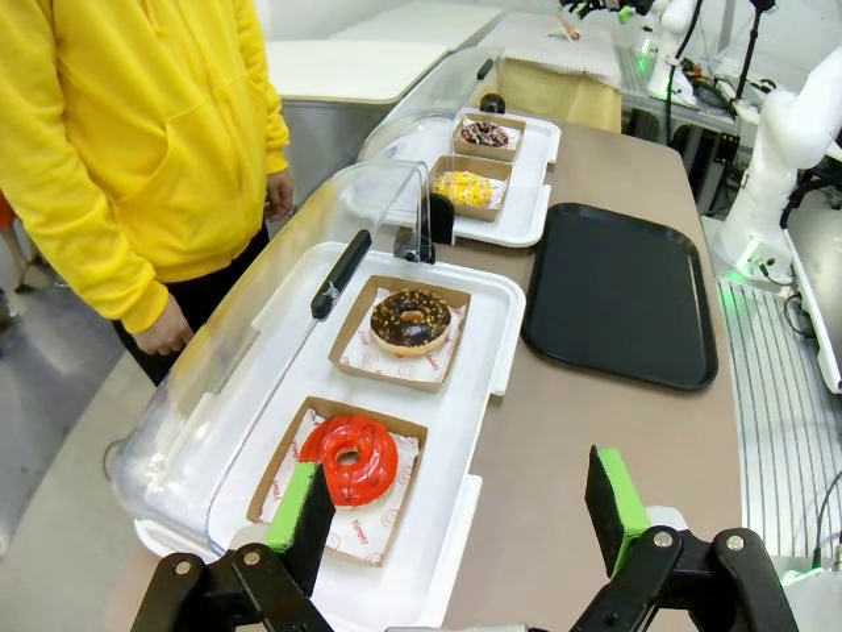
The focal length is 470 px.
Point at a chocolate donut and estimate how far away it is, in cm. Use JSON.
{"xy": [411, 323], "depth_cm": 54.3}
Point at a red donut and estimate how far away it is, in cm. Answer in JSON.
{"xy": [361, 481], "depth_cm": 40.8}
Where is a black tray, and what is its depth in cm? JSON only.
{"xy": [619, 299], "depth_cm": 62.1}
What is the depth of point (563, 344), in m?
0.568
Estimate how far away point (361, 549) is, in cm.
39.7
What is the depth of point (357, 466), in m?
0.420
